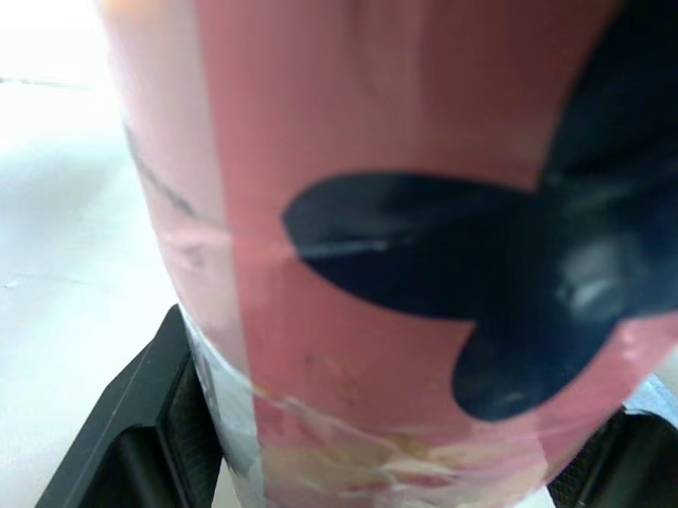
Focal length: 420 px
Q: distance between the surface at (623, 193) and the surface at (173, 70) (metres)?
0.054

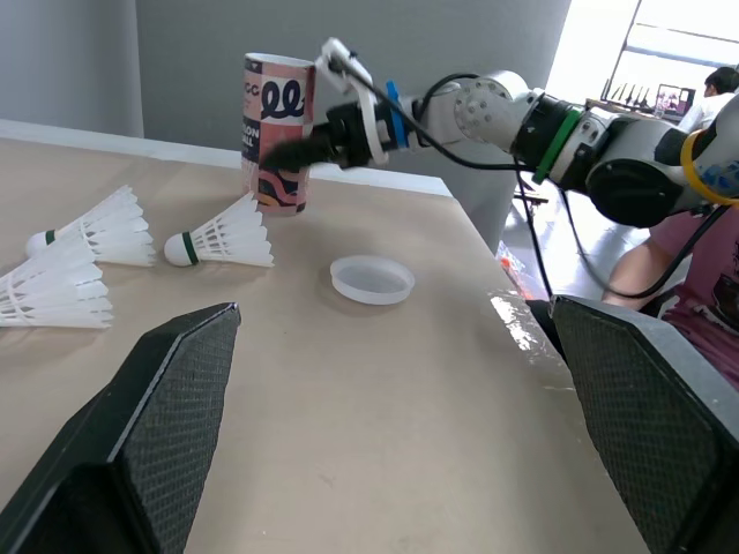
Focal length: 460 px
Q: distance between the tube at (277, 109) and the surface at (30, 226) (metres)?
0.241

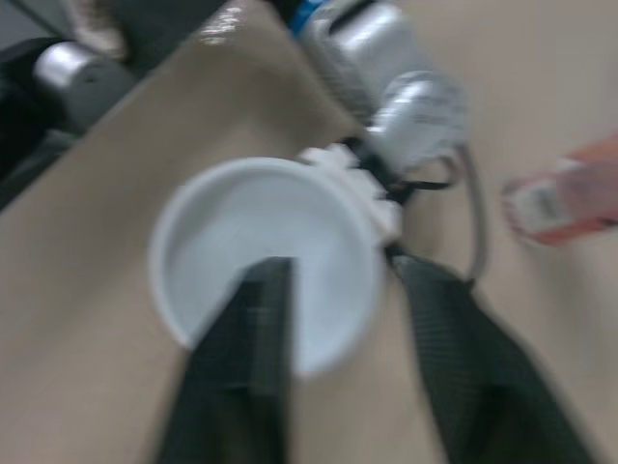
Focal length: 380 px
Q: distance between the lid at (331, 261) and the surface at (380, 61) (metres)?
0.171

